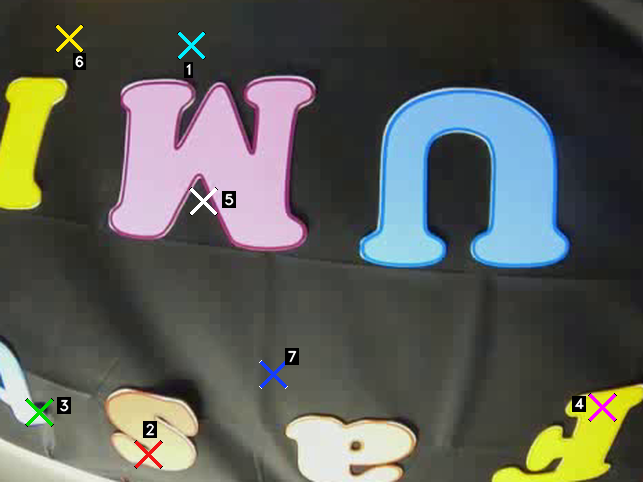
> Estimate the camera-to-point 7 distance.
77.3 cm
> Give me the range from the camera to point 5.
69.7 cm
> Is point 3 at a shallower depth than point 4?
Nope
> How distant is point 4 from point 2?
98.5 cm
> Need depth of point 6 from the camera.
65.7 cm
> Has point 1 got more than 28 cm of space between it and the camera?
Yep
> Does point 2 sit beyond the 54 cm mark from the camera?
Yep
